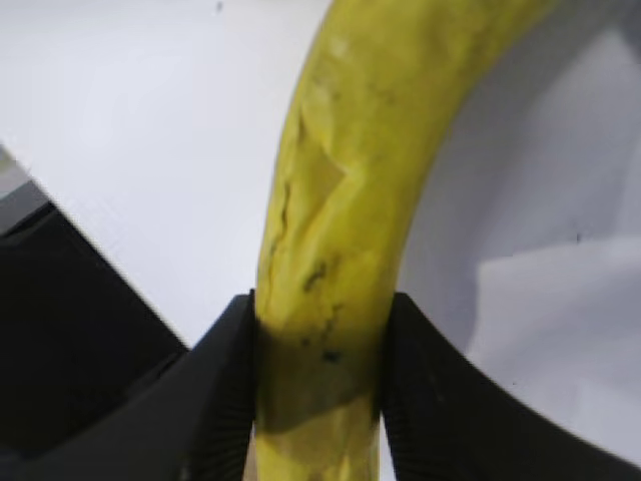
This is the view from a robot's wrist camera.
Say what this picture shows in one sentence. A yellow banana with dark marks lies between the black fingers of a gripper, above a white surface.
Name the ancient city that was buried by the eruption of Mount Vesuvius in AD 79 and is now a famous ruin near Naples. Pompeii
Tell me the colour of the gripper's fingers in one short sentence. The gripper's fingers are black.
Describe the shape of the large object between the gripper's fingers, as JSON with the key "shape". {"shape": "long and curved"}
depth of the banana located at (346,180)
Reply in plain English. The camera sees the banana located at (346,180) at a depth of 3 inches.
